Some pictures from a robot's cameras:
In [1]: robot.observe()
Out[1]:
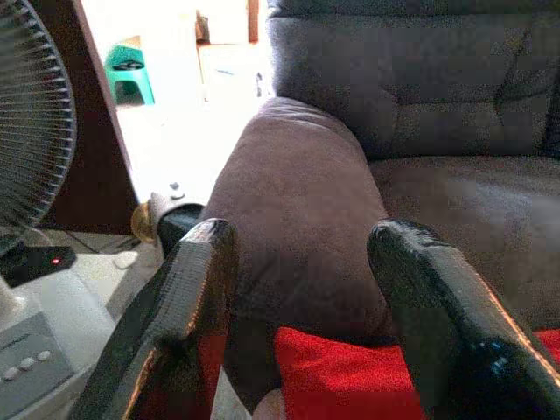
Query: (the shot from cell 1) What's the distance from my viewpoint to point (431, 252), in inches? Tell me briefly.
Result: Roughly 2.9 inches from the viewpoint.
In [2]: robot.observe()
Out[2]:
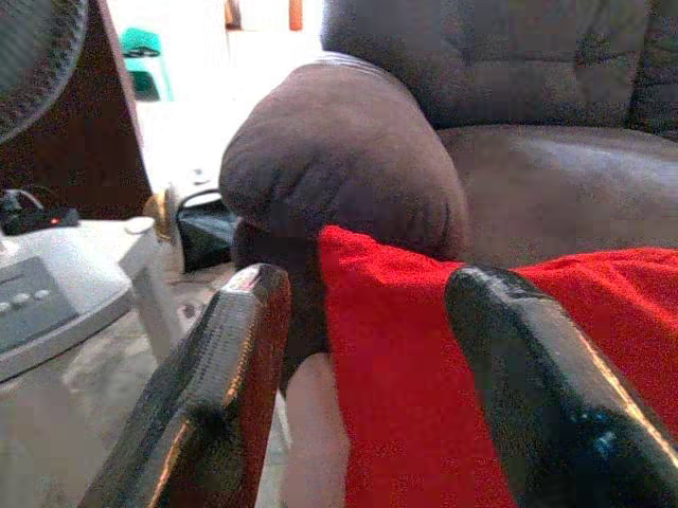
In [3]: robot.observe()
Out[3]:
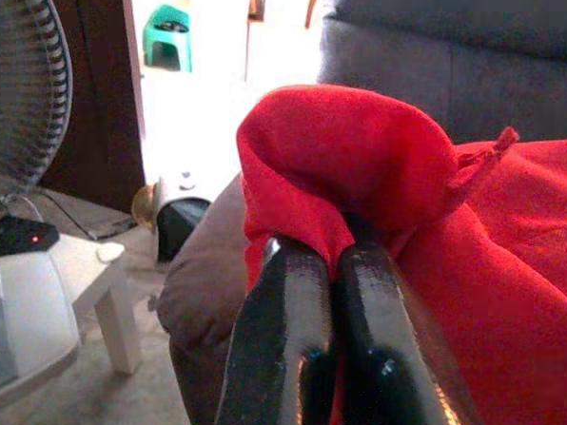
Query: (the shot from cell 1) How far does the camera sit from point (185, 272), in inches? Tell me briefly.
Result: I'd estimate 2.6 inches.
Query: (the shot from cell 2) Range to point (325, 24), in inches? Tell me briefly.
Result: I'd estimate 32.9 inches.
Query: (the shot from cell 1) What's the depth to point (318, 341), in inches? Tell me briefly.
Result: I'd estimate 13.9 inches.
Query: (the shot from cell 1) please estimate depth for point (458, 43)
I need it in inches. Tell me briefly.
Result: It's roughly 30.4 inches from the lens.
